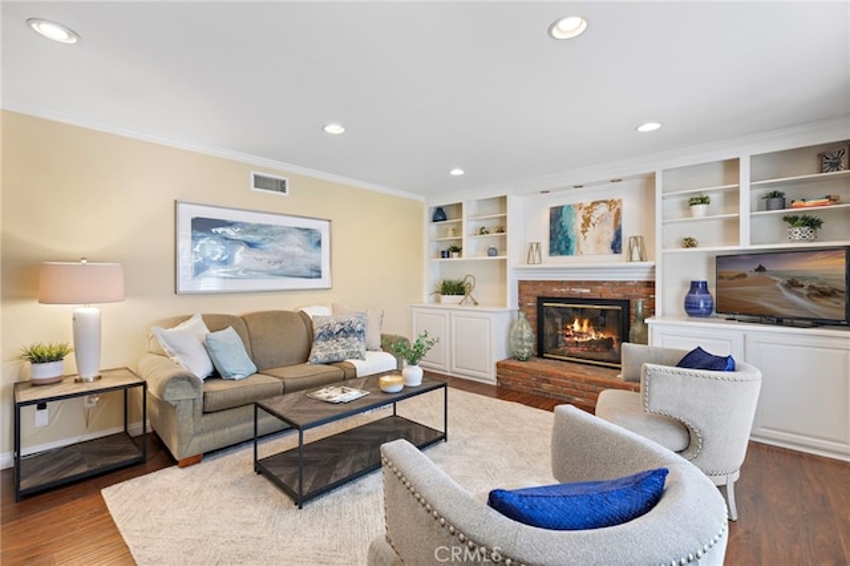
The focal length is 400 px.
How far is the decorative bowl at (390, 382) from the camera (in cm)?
276.2
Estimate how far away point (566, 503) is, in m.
0.837
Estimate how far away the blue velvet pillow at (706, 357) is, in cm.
224.5
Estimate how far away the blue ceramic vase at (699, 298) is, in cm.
360.5
